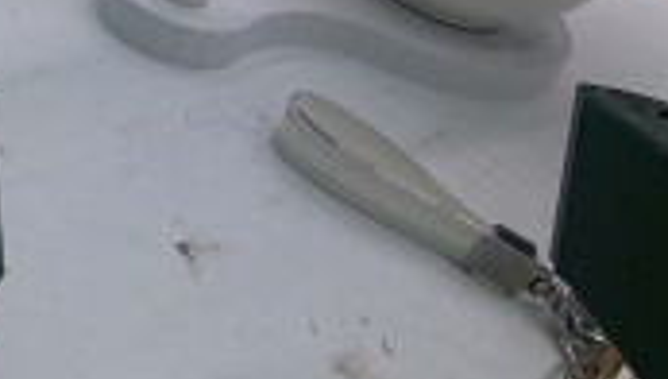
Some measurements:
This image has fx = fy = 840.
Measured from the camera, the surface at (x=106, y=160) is 23.5 cm away.
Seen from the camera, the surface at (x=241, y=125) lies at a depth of 27.6 cm.
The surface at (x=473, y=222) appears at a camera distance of 26.2 cm.
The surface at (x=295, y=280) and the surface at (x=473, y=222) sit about 6.2 cm from each other.
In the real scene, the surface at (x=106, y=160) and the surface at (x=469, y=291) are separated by 11.4 cm, point to point.
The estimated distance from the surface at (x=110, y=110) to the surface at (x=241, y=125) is 4.5 cm.
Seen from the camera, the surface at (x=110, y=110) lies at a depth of 25.2 cm.
